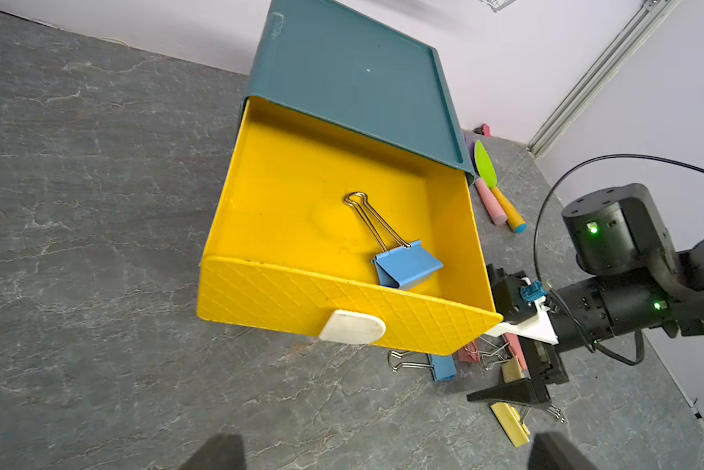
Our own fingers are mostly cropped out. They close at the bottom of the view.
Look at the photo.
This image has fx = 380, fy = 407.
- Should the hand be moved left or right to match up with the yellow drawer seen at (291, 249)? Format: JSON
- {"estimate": "left"}
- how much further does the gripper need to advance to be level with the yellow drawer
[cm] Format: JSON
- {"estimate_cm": 17.3}
